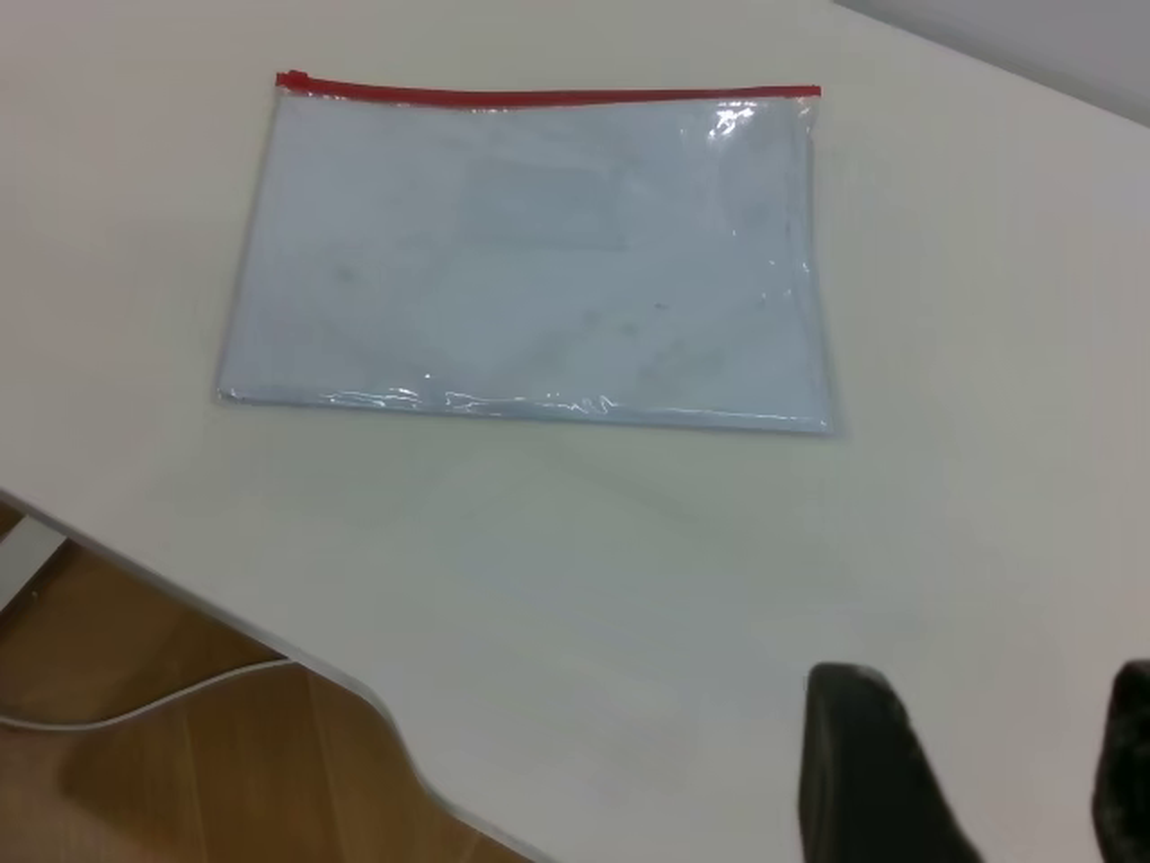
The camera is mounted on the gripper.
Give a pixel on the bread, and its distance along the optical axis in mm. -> No bread in view, so I can't say.
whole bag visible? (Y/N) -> Y
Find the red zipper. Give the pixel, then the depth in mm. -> 539,96, 678 millimetres
